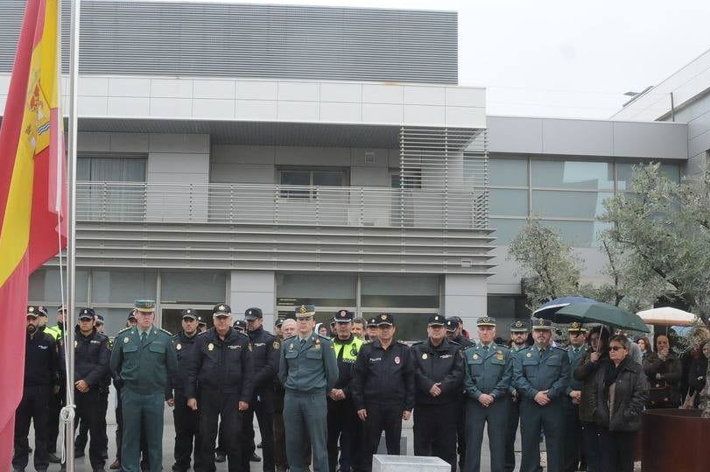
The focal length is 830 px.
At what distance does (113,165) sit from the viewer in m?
21.3

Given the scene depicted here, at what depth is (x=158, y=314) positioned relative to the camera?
786 inches

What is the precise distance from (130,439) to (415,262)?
12.4 metres

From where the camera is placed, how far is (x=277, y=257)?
66.0 ft

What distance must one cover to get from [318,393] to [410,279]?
12493 millimetres

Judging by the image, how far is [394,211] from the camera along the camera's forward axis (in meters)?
21.2

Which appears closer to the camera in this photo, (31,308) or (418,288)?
(31,308)

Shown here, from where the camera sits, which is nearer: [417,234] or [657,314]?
[657,314]

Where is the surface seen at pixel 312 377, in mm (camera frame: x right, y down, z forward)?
(-440, 1454, 8388)

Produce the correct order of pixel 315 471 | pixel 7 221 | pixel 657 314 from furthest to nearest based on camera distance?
pixel 657 314 > pixel 315 471 > pixel 7 221

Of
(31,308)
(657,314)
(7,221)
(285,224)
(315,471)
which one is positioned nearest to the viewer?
(7,221)

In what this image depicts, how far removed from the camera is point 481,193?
2138cm

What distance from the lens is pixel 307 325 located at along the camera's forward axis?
8.61m

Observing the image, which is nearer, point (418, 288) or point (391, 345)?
point (391, 345)

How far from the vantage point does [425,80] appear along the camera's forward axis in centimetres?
2288

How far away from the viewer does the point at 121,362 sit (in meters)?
8.85

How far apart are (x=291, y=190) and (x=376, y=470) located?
13733mm

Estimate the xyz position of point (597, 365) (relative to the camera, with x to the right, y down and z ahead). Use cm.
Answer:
(257, 138, 884)

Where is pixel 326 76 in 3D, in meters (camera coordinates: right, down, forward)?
(-0.80, -4.31, 22.62)

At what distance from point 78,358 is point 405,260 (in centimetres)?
1149

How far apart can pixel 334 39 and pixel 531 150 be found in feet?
20.5

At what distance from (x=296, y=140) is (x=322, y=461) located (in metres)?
14.3

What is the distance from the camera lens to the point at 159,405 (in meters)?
8.63
